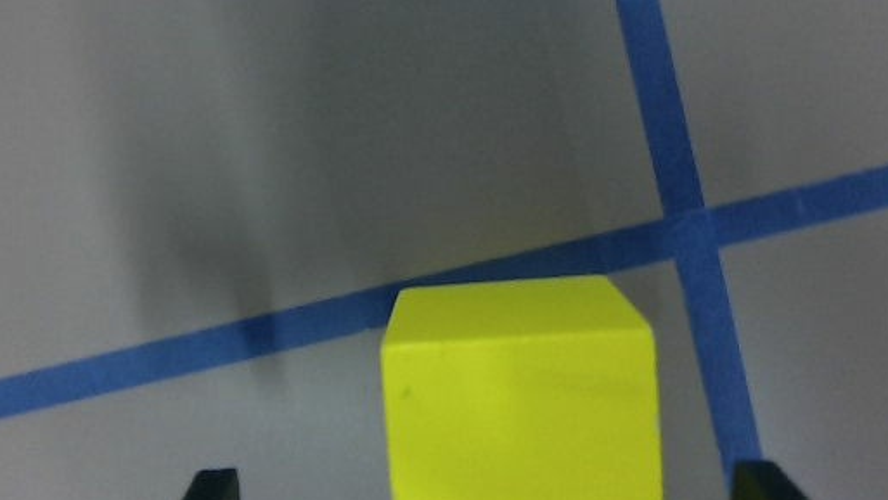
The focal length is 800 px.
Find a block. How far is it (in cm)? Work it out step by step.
Pixel: (523, 403)
Endpoints: (390, 453), (658, 437)
Span in pixels = √((658 − 390)² + (453 − 437)²) = 268 px
Actual span ≈ 4.8 cm
Depth = focal length × actual span / span in pixels = 800 × 4.8 / 268 = 14.3 cm
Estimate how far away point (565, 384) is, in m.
0.145
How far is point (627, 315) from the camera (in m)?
0.154
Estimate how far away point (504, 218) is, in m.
0.191
